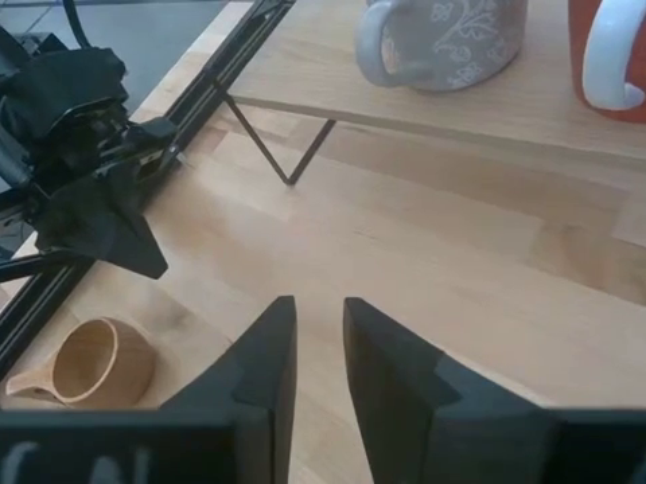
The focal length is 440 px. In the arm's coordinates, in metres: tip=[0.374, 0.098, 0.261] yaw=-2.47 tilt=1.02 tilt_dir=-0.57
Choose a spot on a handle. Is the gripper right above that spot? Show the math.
Handle: pixel (613, 94)
Going straight down, the gripper lands at: (480, 450)
Error right in the image ≈ 0.104 m
Error up in the image ≈ 0.109 m
Image right, in the arm's axes = (cos(yaw), sin(yaw)) = (cos(-2.47), sin(-2.47)) = (-0.783, -0.622)
Image up, in the arm's axes = (-sin(yaw), cos(yaw)) = (0.622, -0.783)
Move = error right × image right + error up × image up = 0.104 × (-0.783, -0.622) + 0.109 × (0.622, -0.783) = (-0.014, -0.150) m
New position = tip + move = (0.374, 0.098) + (-0.014, -0.150) = (0.360, -0.052) m
Length of the move = √((-0.014)² + (-0.150)²) = 0.151 m
Lined up (within 0.02 m)? 0.151 ≥ 0.02, so no
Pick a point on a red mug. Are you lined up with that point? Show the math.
Red mug: pixel (627, 32)
Going straight down, the gripper lands at: (480, 450)
Error right in the image ≈ 0.110 m
Error up in the image ≈ 0.114 m
Image right, in the arm's axes = (cos(yaw), sin(yaw)) = (cos(-2.47), sin(-2.47)) = (-0.783, -0.622)
Image up, in the arm's axes = (-sin(yaw), cos(yaw)) = (0.622, -0.783)
Move = error right × image right + error up × image up = 0.110 × (-0.783, -0.622) + 0.114 × (0.622, -0.783) = (-0.015, -0.158) m
New position = tip + move = (0.374, 0.098) + (-0.015, -0.158) = (0.359, -0.060) m
Length of the move = √((-0.015)² + (-0.158)²) = 0.159 m
Lined up (within 0.02 m)? 0.159 ≥ 0.02, so no
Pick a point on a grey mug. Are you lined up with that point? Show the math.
Grey mug: pixel (432, 45)
Going straight down, the gripper lands at: (480, 450)
Error right in the image ≈ 0.043 m (as if seen from straight overhead; perspective puts the point's pixel left of the landing spot)
Error up in the image ≈ 0.196 m
Image right, in the arm's axes = (cos(yaw), sin(yaw)) = (cos(-2.47), sin(-2.47)) = (-0.783, -0.622)
Image up, in the arm's axes = (-sin(yaw), cos(yaw)) = (0.622, -0.783)
Move = error right × image right + error up × image up = 0.043 × (-0.783, -0.622) + 0.196 × (0.622, -0.783) = (0.088, -0.180) m
New position = tip + move = (0.374, 0.098) + (0.088, -0.180) = (0.462, -0.082) m
Length of the move = √(0.088² + (-0.180)²) = 0.200 m
Lined up (within 0.02 m)? 0.200 ≥ 0.02, so no
